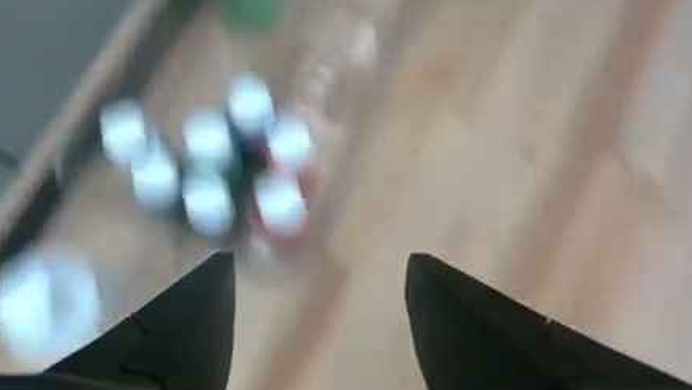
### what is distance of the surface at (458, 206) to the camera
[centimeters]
Approximately 41 centimeters.

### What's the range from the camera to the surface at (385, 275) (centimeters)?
Approximately 39 centimeters.

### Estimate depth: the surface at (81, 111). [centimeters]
Approximately 38 centimeters.

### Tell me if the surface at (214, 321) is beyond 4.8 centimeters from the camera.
Yes.

